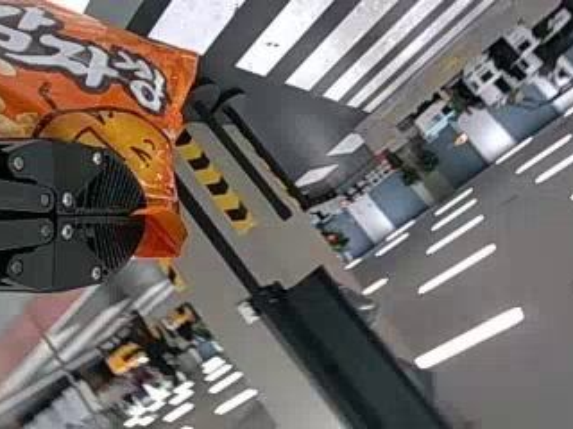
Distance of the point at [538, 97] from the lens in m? about 11.26 meters
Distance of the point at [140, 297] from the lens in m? about 6.25 meters
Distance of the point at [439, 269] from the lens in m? about 6.60 meters
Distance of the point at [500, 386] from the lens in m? about 2.81 meters
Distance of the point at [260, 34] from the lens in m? about 2.14 meters
